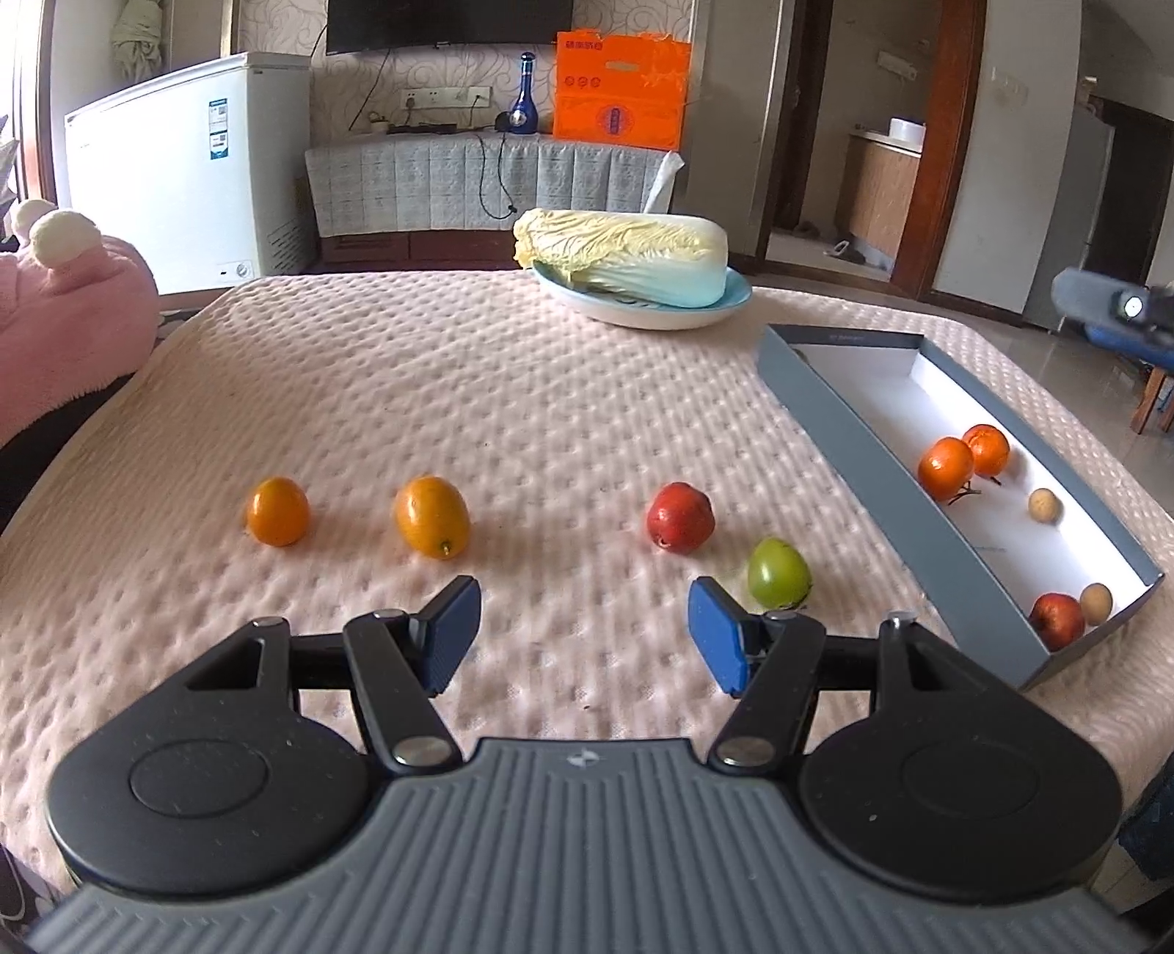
Query: in the photo, does the red fruit at (679, 521) have to go down or up to get to the plate at (605, 306)?
Result: up
Query: Is the red fruit at (679, 521) positioned nearer to the camera than the cabbage, or farther away from it? Answer with closer or farther.
Result: closer
Query: does moving the plate at (605, 306) to the green fruit at (776, 574) mean bringing it closer to the camera or farther from the camera?
Result: closer
Query: In the image, to move the green fruit at (776, 574) to the plate at (605, 306), is the direction down or up?
Result: up
